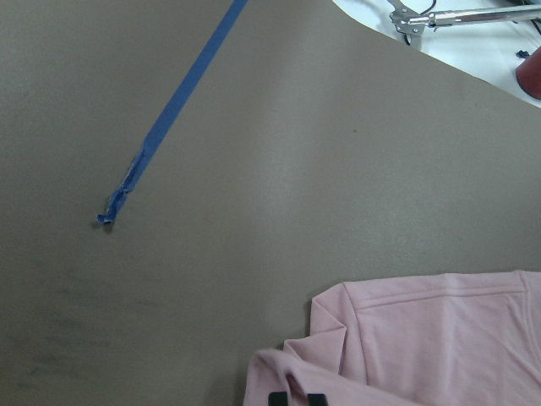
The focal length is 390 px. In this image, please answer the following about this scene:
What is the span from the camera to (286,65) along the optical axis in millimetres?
301

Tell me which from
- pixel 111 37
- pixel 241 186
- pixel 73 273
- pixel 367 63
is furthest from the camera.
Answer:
pixel 367 63

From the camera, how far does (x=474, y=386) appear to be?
8.86 inches

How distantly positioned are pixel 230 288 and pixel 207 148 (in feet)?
0.301

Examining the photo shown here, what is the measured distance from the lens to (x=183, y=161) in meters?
0.245

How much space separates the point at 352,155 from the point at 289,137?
0.047 metres

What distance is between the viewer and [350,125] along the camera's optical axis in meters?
0.290

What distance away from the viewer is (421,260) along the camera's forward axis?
254mm

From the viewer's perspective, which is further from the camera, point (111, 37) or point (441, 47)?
point (441, 47)

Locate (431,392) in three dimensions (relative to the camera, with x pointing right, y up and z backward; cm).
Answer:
(8.9, -10.4, -21.8)

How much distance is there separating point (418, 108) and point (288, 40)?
11.7 centimetres

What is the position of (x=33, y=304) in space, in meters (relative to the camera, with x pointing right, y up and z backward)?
(-0.116, -0.048, -0.192)

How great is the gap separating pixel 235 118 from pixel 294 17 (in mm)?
122

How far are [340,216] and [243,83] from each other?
119mm

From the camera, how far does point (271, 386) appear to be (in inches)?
7.54

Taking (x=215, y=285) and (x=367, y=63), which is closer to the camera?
(x=215, y=285)

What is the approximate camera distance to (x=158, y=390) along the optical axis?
189 mm

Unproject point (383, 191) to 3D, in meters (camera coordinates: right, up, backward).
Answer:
(0.077, 0.009, -0.271)

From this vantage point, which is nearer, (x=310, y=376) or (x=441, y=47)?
(x=310, y=376)

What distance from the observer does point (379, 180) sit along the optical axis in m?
0.274

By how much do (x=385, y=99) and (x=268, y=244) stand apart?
0.525 ft

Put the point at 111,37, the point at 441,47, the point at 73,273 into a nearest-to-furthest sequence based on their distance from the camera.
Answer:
the point at 73,273, the point at 111,37, the point at 441,47

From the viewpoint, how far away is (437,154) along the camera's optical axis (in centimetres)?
29.8
